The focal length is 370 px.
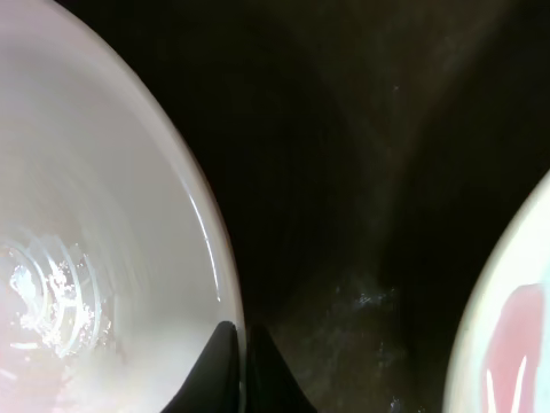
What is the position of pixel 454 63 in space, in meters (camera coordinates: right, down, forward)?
(0.039, -0.032, 0.085)

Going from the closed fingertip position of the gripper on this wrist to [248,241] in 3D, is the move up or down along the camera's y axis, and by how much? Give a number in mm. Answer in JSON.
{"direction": "up", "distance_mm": 25}

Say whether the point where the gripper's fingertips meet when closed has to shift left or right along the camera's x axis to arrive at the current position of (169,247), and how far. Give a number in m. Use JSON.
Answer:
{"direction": "left", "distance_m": 0.022}

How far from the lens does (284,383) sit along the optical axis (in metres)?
0.064

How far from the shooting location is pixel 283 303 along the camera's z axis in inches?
4.12

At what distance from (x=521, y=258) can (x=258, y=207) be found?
60mm

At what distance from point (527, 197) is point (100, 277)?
11.7 cm

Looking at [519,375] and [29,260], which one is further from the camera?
[29,260]

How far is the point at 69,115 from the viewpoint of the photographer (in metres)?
0.105

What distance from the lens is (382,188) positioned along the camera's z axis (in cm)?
9.4

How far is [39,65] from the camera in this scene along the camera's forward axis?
4.07 inches

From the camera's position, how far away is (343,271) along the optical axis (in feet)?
0.326

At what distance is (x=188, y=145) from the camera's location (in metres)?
0.101

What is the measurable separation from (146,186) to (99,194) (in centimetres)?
1.6

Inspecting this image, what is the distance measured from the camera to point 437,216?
0.302ft

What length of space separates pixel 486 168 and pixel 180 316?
0.294 feet

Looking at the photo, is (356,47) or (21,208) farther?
(21,208)

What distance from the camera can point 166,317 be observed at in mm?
111

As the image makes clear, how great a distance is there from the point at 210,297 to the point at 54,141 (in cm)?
6.7

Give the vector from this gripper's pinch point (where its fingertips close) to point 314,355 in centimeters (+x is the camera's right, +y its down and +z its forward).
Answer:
(2.0, 0.7, 1.1)

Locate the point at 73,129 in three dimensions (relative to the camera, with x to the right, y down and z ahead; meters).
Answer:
(-0.060, -0.023, 0.106)

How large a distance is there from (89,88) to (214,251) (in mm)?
59

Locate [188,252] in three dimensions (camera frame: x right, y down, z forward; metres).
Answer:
(-0.025, 0.013, 0.106)

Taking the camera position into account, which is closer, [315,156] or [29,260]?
[315,156]

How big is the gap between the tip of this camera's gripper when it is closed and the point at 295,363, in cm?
2.2
